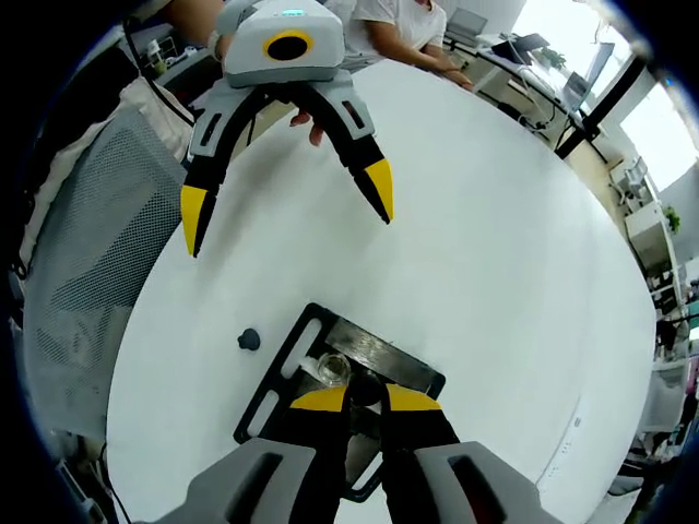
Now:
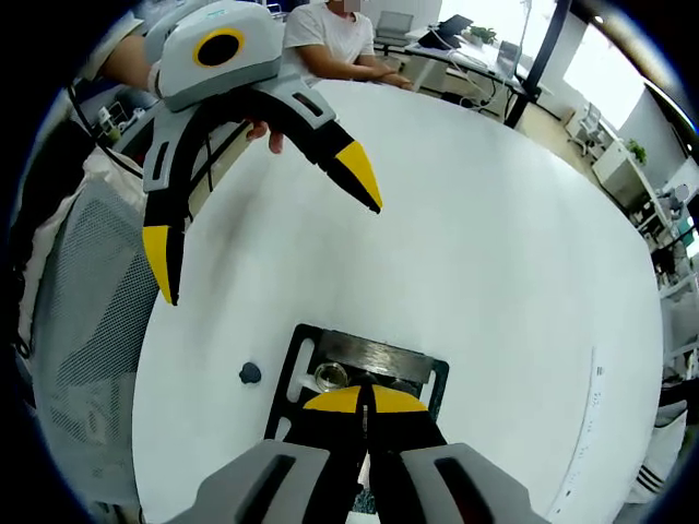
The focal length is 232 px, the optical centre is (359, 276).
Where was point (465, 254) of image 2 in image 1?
[487, 274]
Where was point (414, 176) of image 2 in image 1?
[457, 181]
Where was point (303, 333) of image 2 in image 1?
[312, 313]
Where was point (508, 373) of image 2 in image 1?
[494, 399]
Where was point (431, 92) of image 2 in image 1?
[488, 98]
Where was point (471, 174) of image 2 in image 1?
[511, 194]
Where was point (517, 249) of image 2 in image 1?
[535, 281]
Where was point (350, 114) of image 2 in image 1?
[400, 100]
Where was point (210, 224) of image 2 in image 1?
[238, 176]
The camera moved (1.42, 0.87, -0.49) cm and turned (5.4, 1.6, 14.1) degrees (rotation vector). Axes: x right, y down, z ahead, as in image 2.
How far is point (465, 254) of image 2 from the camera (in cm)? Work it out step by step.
Match in image 1: (487, 274)
Lens distortion: too large to triangulate
Estimated depth ~ 22.8 cm
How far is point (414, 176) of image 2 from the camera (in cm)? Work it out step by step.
Match in image 1: (457, 181)
Lens distortion: too large to triangulate
Estimated depth ~ 26.7 cm
